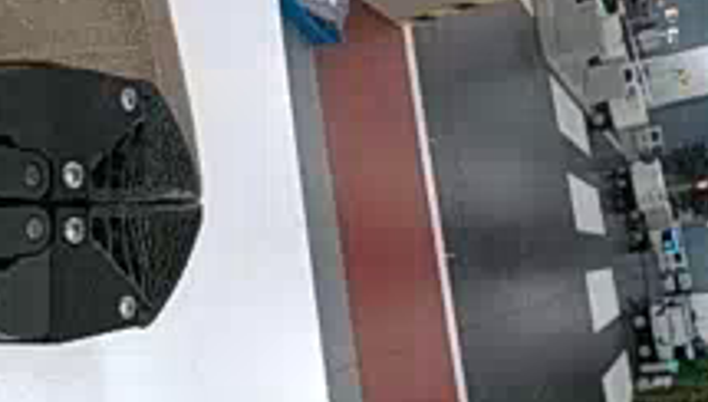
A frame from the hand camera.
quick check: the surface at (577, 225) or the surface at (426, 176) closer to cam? surface at (426, 176)
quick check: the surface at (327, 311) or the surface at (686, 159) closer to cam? surface at (327, 311)
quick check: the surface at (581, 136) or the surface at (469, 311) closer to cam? surface at (469, 311)
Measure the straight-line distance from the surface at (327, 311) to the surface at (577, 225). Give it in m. 4.77
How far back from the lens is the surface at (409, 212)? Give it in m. 2.97
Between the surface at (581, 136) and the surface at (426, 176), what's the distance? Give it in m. 5.00
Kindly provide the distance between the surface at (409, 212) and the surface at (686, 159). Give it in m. 9.79
